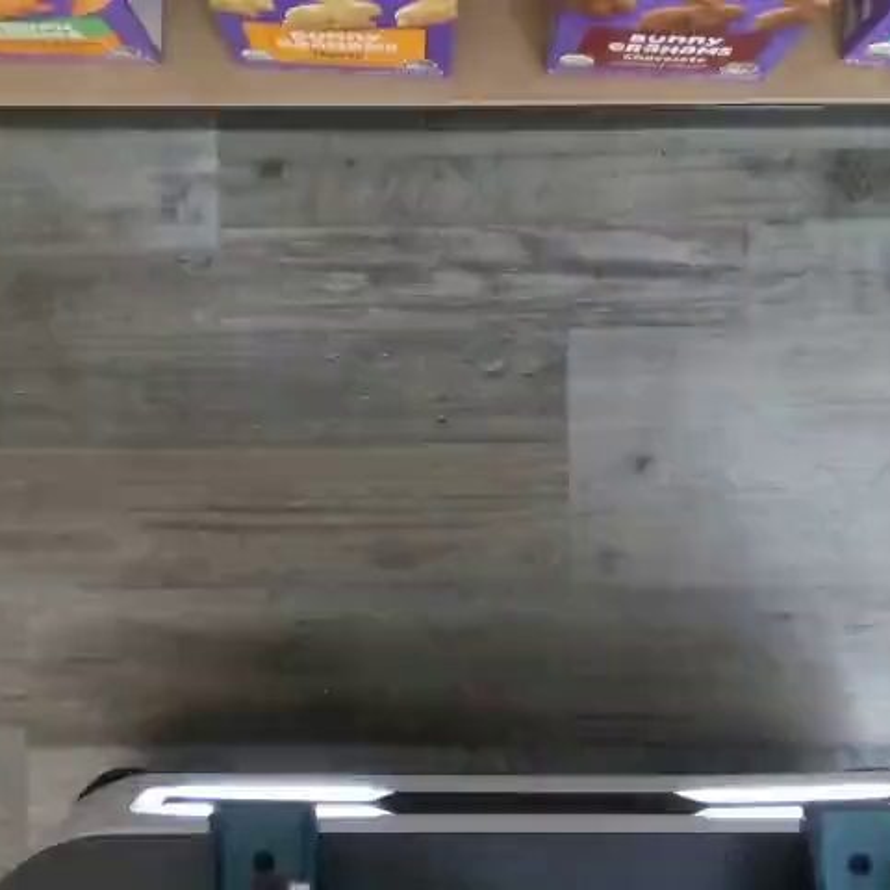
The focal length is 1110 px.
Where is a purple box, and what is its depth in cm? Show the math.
Position in the image: (358, 36)
Edge pixels: (225, 38), (455, 38)
Apparent size = 455 - 225 = 230 px
Real size ≈ 13.7 cm
Depth = focal length × real size / apparent size = 1110 × 13.7 / 230 = 66.1 cm
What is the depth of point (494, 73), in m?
0.723
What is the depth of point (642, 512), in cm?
78.9
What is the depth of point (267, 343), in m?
0.795
